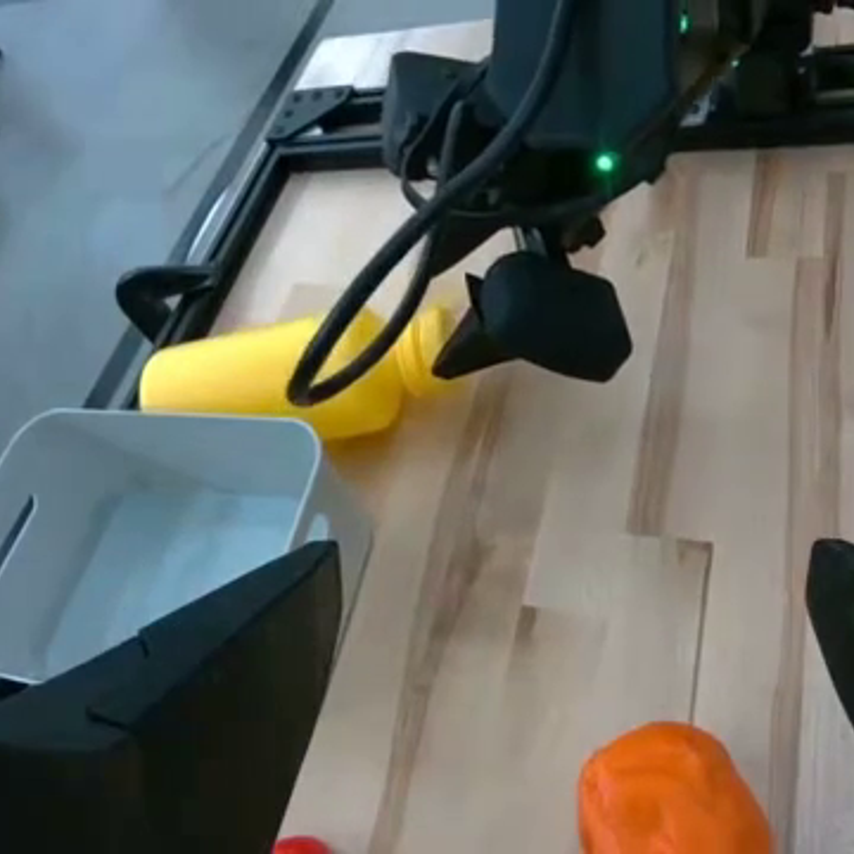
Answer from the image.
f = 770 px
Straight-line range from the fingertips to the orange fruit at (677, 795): 19.0 centimetres.
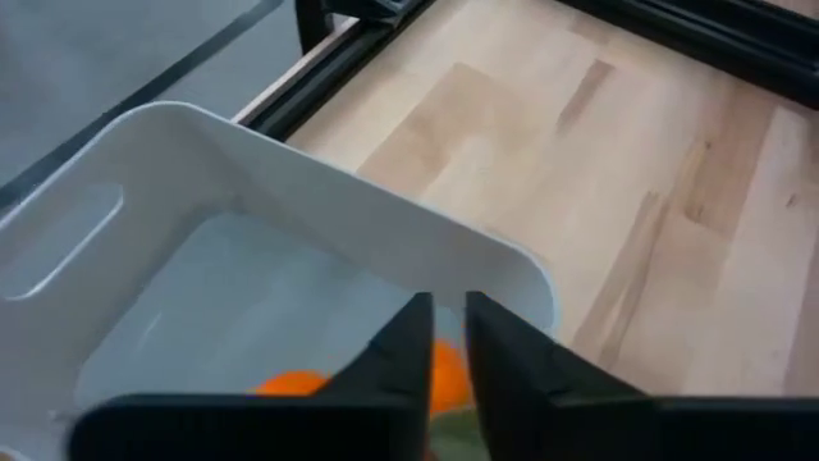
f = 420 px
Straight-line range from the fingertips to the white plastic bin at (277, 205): 14.0 centimetres.
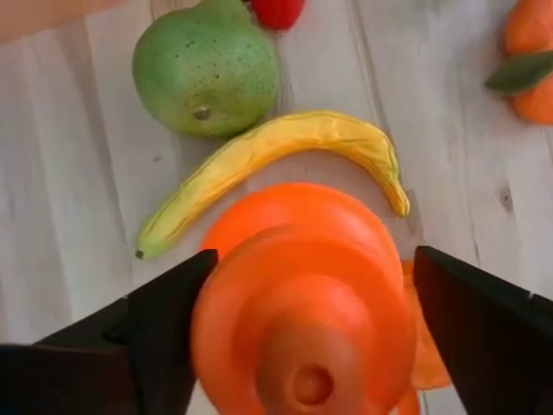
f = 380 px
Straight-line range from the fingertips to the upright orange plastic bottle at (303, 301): 3.8 centimetres.
